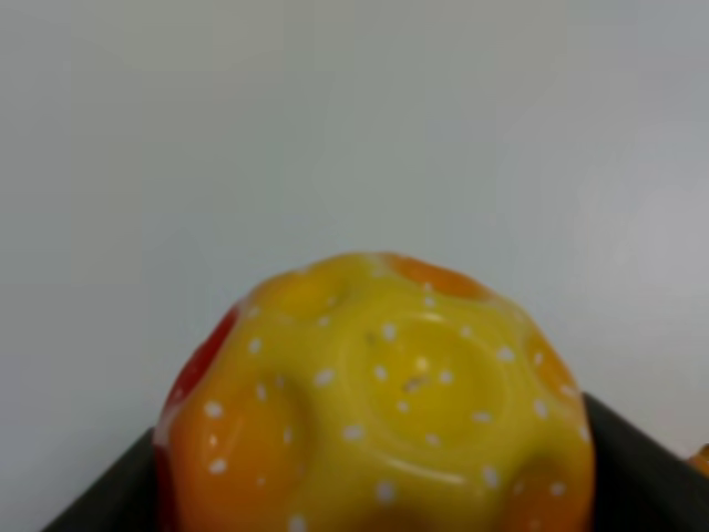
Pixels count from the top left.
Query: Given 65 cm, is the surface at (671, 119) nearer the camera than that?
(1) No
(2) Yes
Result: 2
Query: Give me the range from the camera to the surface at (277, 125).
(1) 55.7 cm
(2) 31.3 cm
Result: 2
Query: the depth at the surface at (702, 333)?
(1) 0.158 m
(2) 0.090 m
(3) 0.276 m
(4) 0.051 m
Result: 3
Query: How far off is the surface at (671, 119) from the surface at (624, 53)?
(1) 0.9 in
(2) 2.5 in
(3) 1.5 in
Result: 3
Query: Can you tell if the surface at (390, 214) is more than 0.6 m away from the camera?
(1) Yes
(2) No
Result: 2
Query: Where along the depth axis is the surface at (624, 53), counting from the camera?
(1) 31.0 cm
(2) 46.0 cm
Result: 1
